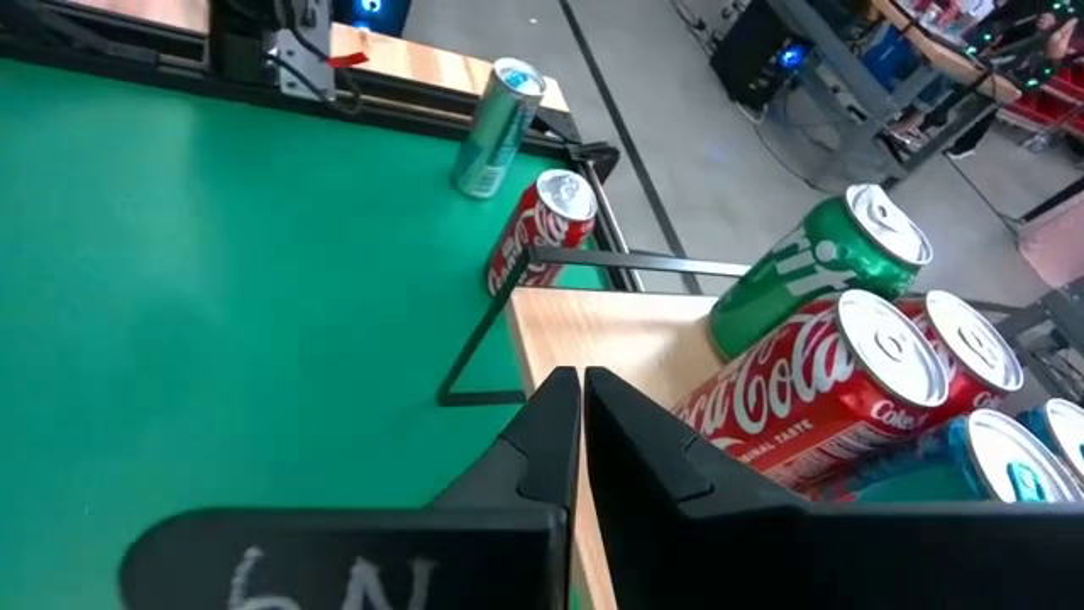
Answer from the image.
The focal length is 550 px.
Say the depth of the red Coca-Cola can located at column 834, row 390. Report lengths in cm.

~21.0cm.

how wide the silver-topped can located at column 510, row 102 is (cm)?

~4.9cm.

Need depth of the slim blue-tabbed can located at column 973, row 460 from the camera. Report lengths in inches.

~7.1in.

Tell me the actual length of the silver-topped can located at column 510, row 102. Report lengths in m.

~0.137m.

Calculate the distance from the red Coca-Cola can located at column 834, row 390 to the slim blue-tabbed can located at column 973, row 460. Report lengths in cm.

~4.6cm.

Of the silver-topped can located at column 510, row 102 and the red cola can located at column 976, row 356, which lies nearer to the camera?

The red cola can.

